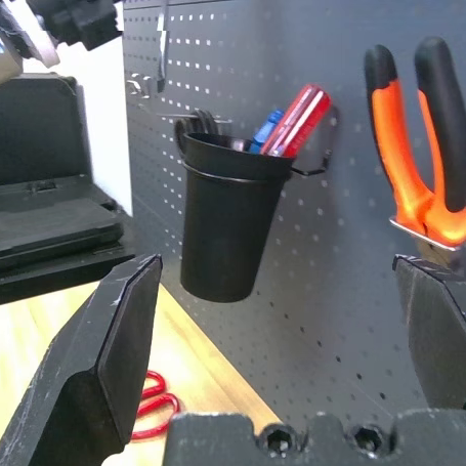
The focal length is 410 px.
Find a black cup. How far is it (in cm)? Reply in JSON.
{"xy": [234, 183], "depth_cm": 27.7}
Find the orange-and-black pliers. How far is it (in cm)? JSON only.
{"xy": [438, 214], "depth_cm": 21.3}
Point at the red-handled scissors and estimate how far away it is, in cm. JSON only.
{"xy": [167, 398], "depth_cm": 46.7}
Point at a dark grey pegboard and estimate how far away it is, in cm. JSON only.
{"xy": [318, 342], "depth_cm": 36.9}
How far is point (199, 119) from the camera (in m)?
0.417
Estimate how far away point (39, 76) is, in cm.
126.4
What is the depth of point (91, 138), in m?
1.271
